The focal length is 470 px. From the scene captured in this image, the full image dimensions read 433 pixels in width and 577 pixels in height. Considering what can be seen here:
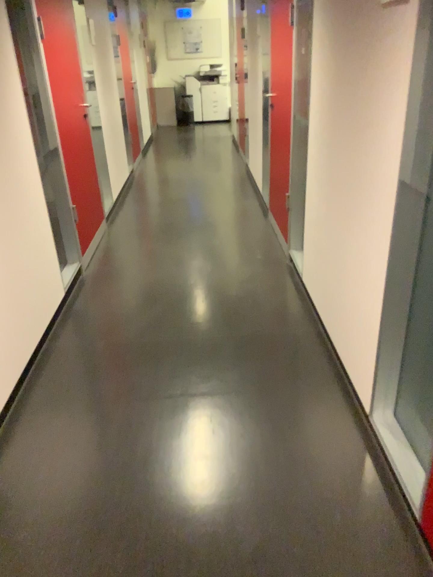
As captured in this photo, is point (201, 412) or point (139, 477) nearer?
point (139, 477)

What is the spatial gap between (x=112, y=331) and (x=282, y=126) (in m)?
1.86

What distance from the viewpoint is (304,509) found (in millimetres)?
1591

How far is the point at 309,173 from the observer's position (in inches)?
108

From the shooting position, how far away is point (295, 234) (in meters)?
3.22

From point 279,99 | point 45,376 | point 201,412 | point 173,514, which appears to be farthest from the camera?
point 279,99

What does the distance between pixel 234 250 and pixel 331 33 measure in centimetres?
190

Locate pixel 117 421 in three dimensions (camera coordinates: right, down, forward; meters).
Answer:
(-0.42, 0.59, 2.02)

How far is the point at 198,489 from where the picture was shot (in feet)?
5.53

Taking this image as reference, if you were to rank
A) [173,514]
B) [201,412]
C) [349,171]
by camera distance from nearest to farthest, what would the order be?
[173,514]
[349,171]
[201,412]

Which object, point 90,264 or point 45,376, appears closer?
point 45,376

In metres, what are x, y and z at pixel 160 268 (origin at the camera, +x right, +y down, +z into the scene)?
(-0.41, -0.10, 3.47)

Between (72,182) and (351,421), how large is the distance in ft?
8.16

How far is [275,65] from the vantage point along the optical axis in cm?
350

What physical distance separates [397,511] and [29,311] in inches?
71.1

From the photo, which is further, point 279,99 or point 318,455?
point 279,99

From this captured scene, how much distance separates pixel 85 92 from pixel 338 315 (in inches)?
111

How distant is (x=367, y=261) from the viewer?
1.75m

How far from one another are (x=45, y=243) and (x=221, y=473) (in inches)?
62.7

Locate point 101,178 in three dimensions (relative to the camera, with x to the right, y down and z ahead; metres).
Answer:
(-1.01, -0.93, 4.22)

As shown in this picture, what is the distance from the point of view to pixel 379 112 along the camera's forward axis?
1571 millimetres

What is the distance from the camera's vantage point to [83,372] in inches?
92.4

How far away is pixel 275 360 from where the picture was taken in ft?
7.79
